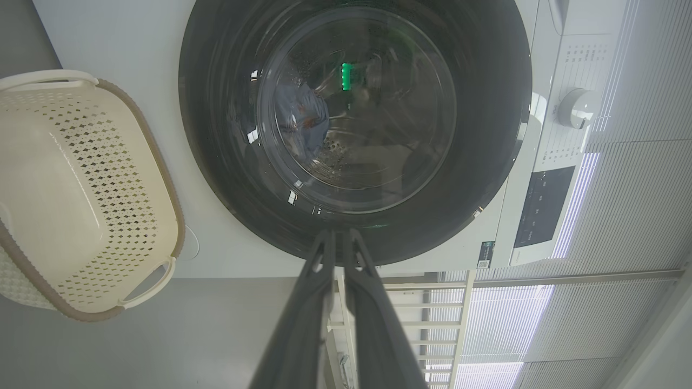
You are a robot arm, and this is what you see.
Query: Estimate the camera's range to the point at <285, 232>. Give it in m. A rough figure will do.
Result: ~0.46 m.
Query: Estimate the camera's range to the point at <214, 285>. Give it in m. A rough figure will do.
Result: ~0.80 m.
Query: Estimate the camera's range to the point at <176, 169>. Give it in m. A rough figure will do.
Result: ~0.45 m.
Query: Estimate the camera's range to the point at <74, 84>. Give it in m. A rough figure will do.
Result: ~0.31 m.
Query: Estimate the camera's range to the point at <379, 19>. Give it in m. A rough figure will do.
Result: ~0.35 m.
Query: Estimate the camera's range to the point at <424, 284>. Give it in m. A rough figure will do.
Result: ~1.64 m.
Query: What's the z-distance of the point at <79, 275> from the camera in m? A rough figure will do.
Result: ~0.39 m.
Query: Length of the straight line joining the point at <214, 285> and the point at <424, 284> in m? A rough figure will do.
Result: ~1.25 m.
